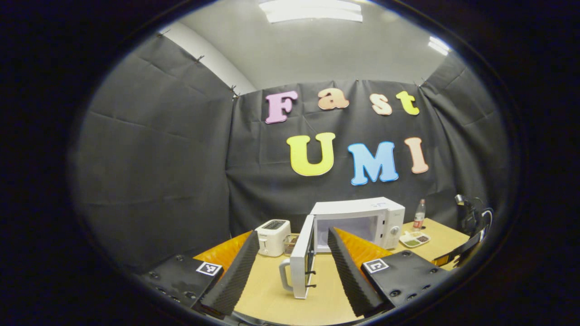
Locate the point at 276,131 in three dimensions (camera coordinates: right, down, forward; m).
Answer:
(-0.117, -0.311, 1.116)

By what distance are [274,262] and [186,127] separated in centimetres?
102.6

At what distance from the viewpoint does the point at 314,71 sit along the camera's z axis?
2.235 meters

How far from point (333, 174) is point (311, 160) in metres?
0.195

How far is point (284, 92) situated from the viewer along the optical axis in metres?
1.210

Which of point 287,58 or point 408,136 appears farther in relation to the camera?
point 287,58

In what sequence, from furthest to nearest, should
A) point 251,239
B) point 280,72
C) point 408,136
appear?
point 280,72
point 408,136
point 251,239

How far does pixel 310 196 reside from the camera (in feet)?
3.120

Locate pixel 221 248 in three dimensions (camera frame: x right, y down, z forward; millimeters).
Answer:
(-58, 79, 92)

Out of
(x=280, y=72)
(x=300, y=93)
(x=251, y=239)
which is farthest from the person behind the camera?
(x=280, y=72)

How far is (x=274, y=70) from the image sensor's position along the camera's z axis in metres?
2.279

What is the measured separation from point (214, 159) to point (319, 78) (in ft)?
8.809

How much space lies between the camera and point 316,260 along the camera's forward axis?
20.97 inches

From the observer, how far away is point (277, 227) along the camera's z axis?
0.656 m

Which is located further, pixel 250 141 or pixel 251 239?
pixel 250 141

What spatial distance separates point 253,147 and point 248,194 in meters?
0.416

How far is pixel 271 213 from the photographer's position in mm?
986

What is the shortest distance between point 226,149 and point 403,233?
4.832 ft

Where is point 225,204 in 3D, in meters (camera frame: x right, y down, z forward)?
(-0.498, 0.339, 0.994)

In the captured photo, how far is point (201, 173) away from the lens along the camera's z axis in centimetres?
83.7

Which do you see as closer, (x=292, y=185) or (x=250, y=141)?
(x=292, y=185)

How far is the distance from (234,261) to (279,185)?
936 millimetres

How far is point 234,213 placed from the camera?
104.6cm
